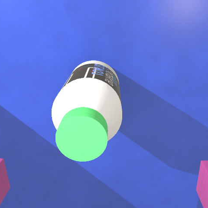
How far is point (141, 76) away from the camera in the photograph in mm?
232

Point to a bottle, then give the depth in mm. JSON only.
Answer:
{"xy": [87, 111], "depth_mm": 137}

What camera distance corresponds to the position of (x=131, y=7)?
0.209m

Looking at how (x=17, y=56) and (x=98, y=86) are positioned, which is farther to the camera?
(x=17, y=56)

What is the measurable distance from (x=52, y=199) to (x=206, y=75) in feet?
0.752

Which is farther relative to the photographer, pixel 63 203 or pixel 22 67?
pixel 63 203

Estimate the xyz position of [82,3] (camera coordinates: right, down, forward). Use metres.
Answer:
(-0.019, -0.089, 0.209)

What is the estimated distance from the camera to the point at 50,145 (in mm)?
263

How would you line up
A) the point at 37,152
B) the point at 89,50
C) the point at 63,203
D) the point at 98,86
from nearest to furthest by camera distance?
1. the point at 98,86
2. the point at 89,50
3. the point at 37,152
4. the point at 63,203

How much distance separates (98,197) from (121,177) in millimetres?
41

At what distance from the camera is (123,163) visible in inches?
10.61

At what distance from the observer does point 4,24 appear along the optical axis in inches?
8.58

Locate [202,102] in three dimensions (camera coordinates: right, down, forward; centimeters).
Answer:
(10.2, -0.1, 24.0)

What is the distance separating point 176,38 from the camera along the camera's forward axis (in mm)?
218

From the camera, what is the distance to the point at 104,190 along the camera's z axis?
28.4 cm

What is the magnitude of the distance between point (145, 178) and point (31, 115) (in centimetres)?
15.0

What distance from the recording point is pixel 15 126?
10.07 inches
